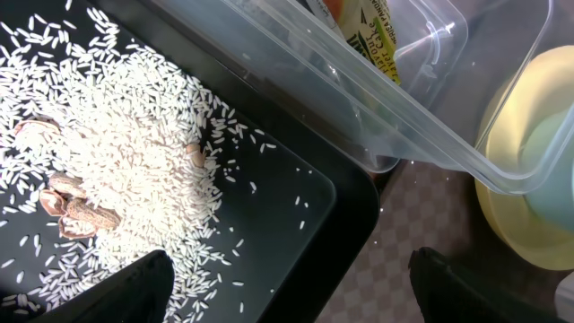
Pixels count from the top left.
**Question:** How far do I shift left or right to line up with the round yellow plate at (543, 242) (m)?
**Answer:** 0.224 meters right, roughly.

**Question:** remaining fingertip advance to the round yellow plate (m)?
**Answer:** 0.127 meters.

